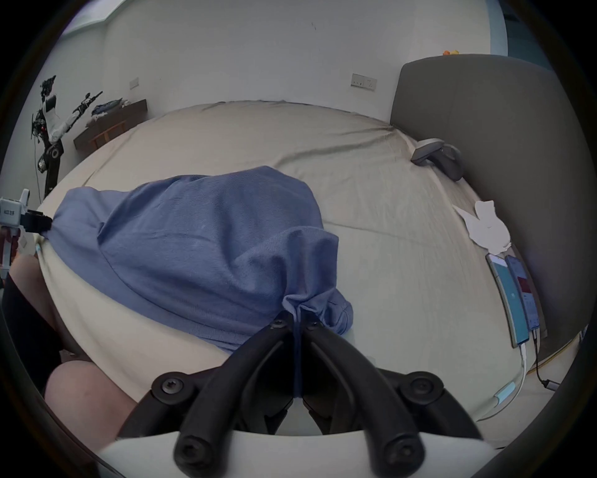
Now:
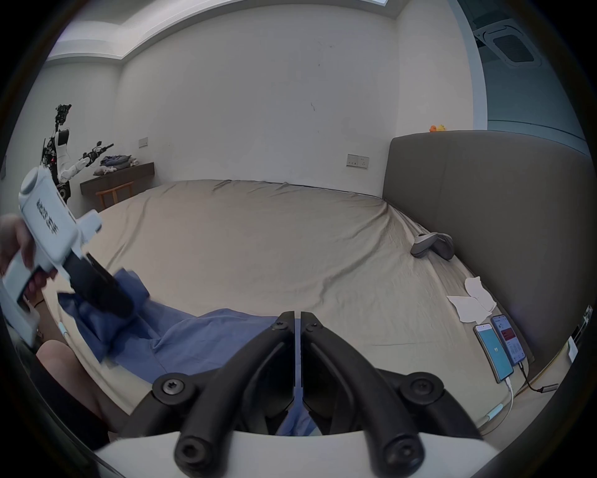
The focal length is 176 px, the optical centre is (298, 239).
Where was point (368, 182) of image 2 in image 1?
[375, 106]
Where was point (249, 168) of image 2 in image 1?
[244, 88]
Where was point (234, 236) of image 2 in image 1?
[206, 133]
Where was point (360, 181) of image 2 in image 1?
[366, 103]
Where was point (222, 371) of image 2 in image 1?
on the gripper
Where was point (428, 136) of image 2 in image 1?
[440, 59]
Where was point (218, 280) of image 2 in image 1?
[172, 163]
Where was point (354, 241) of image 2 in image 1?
[342, 137]
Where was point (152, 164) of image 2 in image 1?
[144, 101]
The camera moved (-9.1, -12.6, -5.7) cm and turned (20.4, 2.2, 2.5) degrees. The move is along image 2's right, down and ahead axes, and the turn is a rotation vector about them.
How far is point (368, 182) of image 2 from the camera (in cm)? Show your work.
Same point in image 1: (375, 106)
Lens distortion: too large to triangulate
Estimated depth ≈ 131.7 cm
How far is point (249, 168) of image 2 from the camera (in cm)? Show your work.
Same point in image 1: (244, 88)
Lens distortion: too large to triangulate
Estimated depth ≈ 134.1 cm
